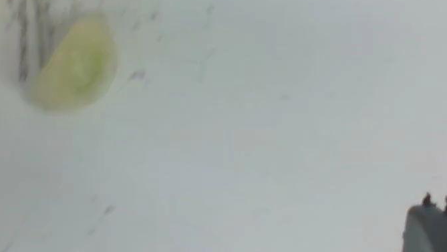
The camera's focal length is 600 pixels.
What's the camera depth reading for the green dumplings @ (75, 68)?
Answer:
0.321 m
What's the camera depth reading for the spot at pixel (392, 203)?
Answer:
0.286 m
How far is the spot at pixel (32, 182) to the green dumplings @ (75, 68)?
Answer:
0.064 m
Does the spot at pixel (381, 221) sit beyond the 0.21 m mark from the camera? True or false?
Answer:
true
